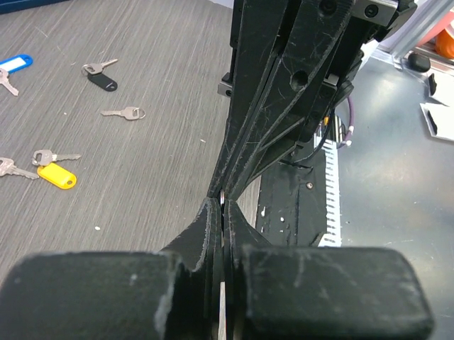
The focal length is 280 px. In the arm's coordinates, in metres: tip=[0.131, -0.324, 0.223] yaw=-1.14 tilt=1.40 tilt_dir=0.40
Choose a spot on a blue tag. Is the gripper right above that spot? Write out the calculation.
Blue tag: at (19, 61)
Where the gripper would land: (184, 273)
Offset right in the picture: about -0.257 m
Offset up in the picture: about 0.276 m
Picture right, in the arm's axes = (cos(yaw), sin(yaw)) = (cos(-1.14), sin(-1.14)) = (0.418, -0.909)
Picture up, in the arm's axes = (-sin(yaw), cos(yaw)) = (0.909, 0.418)
Move = offset right * picture right + offset up * picture up = -0.257 * (0.418, -0.909) + 0.276 * (0.909, 0.418) = (0.143, 0.349) m
Target = tip + move = (0.131, -0.324) + (0.143, 0.349) = (0.274, 0.025) m
Length of the move = sqrt(0.143^2 + 0.349^2) = 0.377 m
Lined up (within 0.02 m)? 0.377 >= 0.02, so no
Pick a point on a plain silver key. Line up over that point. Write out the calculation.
Plain silver key: at (93, 69)
Where the gripper would land: (184, 273)
Offset right in the picture: about -0.159 m
Offset up in the picture: about 0.288 m
Picture right, in the arm's axes = (cos(yaw), sin(yaw)) = (cos(-1.14), sin(-1.14)) = (0.418, -0.909)
Picture up, in the arm's axes = (-sin(yaw), cos(yaw)) = (0.909, 0.418)
Move = offset right * picture right + offset up * picture up = -0.159 * (0.418, -0.909) + 0.288 * (0.909, 0.418) = (0.195, 0.265) m
Target = tip + move = (0.131, -0.324) + (0.195, 0.265) = (0.326, -0.059) m
Length of the move = sqrt(0.195^2 + 0.265^2) = 0.329 m
Lined up before moving (within 0.02 m)? 0.329 >= 0.02, so no
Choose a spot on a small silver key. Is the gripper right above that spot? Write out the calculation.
Small silver key: at (43, 157)
Where the gripper would land: (184, 273)
Offset right in the picture: about -0.183 m
Offset up in the picture: about 0.127 m
Picture right, in the arm's axes = (cos(yaw), sin(yaw)) = (cos(-1.14), sin(-1.14)) = (0.418, -0.909)
Picture up, in the arm's axes = (-sin(yaw), cos(yaw)) = (0.909, 0.418)
Move = offset right * picture right + offset up * picture up = -0.183 * (0.418, -0.909) + 0.127 * (0.909, 0.418) = (0.039, 0.219) m
Target = tip + move = (0.131, -0.324) + (0.039, 0.219) = (0.170, -0.105) m
Length of the move = sqrt(0.039^2 + 0.219^2) = 0.222 m
Lined up (within 0.02 m)? 0.222 >= 0.02, so no
